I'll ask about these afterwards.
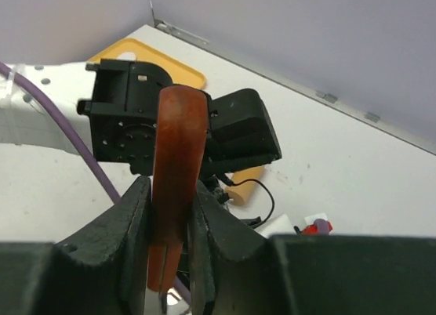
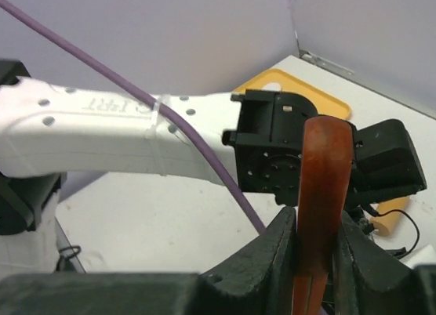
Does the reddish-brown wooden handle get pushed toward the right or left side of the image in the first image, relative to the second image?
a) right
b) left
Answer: b
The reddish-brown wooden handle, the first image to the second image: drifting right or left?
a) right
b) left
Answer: a
